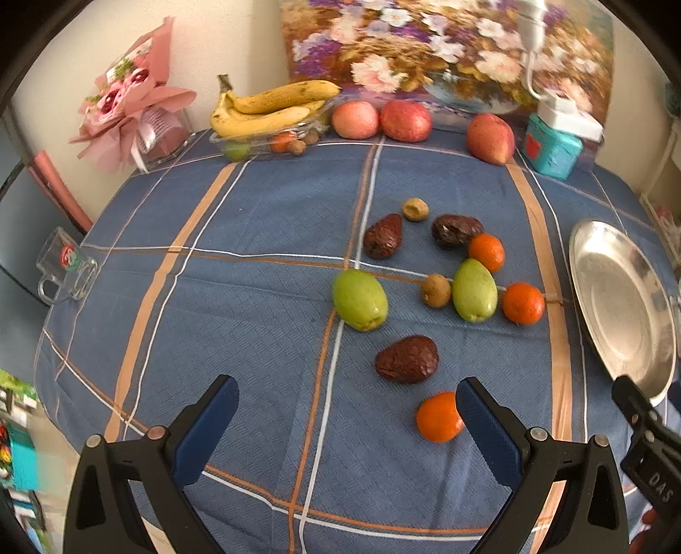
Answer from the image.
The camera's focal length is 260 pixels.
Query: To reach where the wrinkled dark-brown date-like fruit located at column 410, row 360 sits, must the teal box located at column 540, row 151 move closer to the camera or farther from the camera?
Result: closer
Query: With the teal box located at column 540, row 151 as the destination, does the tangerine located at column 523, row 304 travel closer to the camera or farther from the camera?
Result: farther
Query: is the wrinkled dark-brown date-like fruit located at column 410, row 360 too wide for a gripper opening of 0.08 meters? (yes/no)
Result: no
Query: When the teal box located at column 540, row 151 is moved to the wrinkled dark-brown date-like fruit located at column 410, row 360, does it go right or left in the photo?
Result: left
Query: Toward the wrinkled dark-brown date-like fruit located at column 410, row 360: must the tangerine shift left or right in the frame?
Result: left
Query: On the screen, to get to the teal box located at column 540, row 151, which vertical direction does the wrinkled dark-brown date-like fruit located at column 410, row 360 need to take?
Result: up
